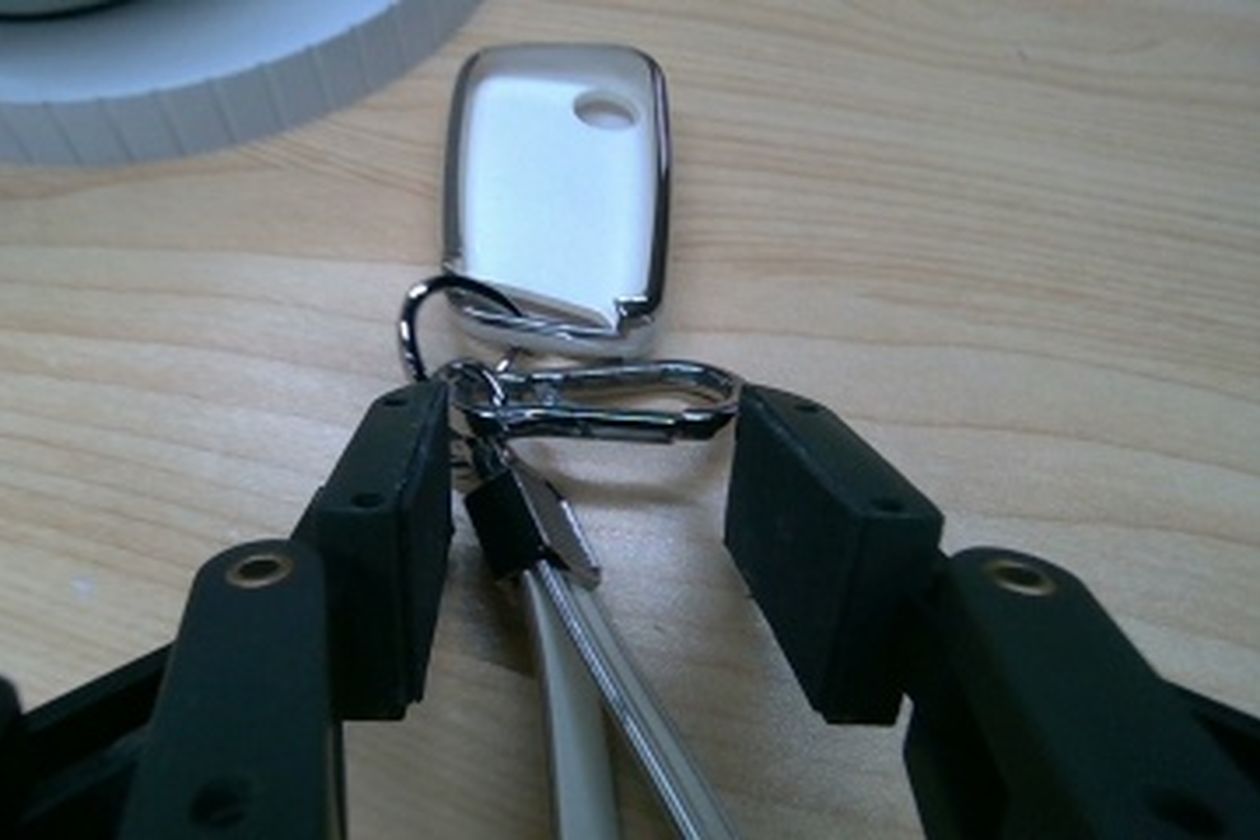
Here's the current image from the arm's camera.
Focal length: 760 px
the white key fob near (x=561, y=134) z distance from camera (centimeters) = 14.0
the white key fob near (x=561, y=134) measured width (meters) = 0.038
